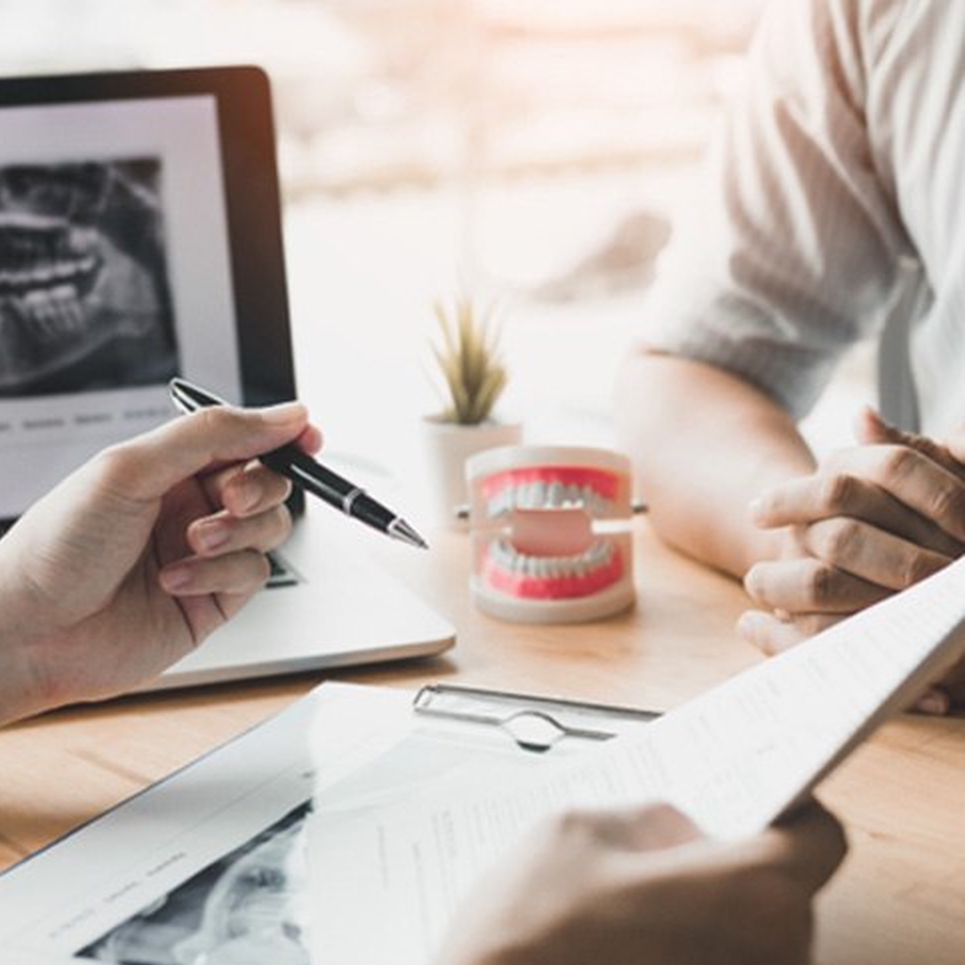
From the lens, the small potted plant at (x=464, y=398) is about 4.5 ft away.
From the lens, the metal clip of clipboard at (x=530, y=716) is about 3.4 ft away.
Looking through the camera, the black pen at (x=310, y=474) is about 3.5 ft away.
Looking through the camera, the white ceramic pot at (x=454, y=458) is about 4.4 ft away.
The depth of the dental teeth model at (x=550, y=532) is 3.9 ft.
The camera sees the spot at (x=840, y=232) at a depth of 4.8 ft.
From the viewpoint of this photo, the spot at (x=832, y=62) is 4.7 ft away.
